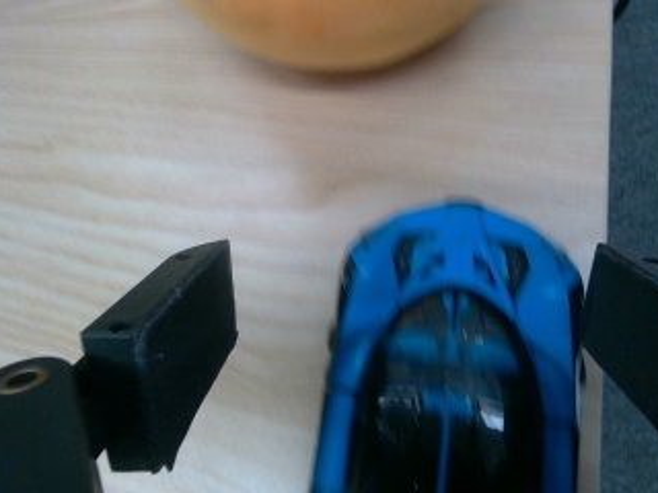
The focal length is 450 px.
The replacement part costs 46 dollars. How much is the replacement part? 46 dollars
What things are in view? A toy car, a rounded orange-tan object, a wooden surface and black gripper fingers.
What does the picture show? A toy car sits between black gripper fingers on a light wooden surface, with a rounded orange-tan object partly in view at the top.
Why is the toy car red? The toy car isn't red; it's blue and black.
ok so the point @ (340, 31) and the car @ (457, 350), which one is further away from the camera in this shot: The point @ (340, 31).
